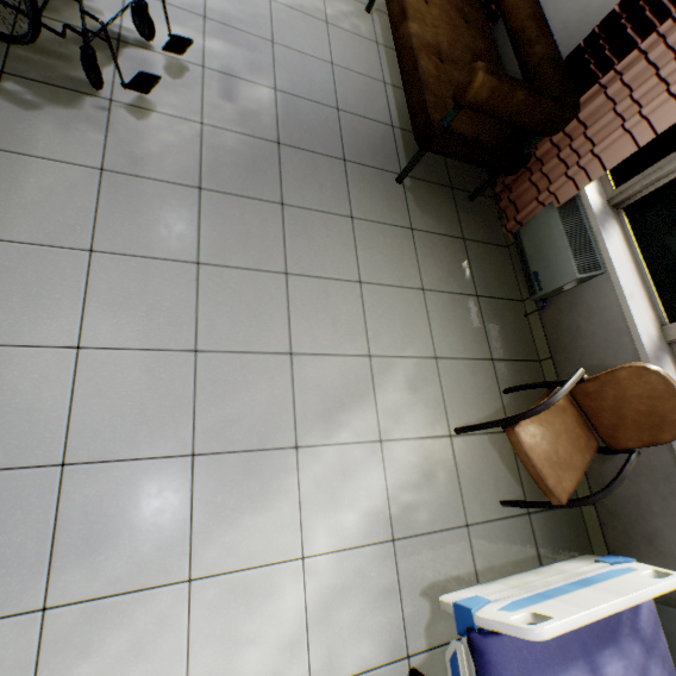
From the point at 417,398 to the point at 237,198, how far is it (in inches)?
65.0

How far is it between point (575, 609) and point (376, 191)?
2.58 m

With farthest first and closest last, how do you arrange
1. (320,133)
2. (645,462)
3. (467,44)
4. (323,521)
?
(467,44), (320,133), (645,462), (323,521)

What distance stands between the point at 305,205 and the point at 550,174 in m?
1.82

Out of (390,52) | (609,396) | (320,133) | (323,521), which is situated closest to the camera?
(323,521)

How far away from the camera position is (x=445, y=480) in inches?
89.2

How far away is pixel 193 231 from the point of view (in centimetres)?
211

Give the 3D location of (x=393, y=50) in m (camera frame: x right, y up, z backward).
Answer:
(0.51, 2.69, -3.54)

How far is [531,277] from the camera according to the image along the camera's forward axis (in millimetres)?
2913

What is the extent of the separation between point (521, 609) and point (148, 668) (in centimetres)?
144

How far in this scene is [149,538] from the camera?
5.20 ft

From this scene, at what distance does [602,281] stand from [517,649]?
219 cm

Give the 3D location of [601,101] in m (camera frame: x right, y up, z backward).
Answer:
(1.68, 1.51, -2.44)

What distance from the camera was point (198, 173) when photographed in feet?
7.36

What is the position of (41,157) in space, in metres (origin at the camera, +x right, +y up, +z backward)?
(-1.51, 0.92, -1.89)

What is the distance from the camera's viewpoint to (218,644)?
157cm

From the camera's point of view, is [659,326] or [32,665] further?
[659,326]

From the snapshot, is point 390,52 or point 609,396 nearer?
point 609,396

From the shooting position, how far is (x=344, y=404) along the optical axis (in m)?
2.15

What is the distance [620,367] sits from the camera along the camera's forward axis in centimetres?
198

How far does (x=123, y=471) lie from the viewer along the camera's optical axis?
1.62 metres

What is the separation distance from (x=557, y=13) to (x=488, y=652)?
4.12m
